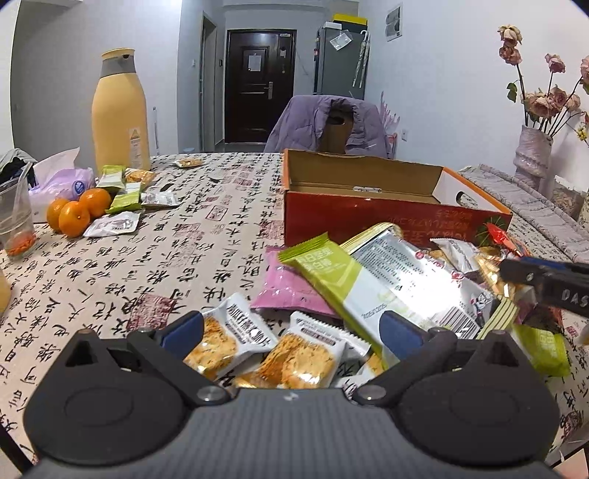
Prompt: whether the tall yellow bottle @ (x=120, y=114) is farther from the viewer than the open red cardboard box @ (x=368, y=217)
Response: yes

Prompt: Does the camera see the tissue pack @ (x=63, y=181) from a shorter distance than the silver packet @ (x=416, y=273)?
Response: no

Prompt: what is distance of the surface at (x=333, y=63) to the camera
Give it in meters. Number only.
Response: 2.572

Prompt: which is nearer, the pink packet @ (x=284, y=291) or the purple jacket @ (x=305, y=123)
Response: pink packet

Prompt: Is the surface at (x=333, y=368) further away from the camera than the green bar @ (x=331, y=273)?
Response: no

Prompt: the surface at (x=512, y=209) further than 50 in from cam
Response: no

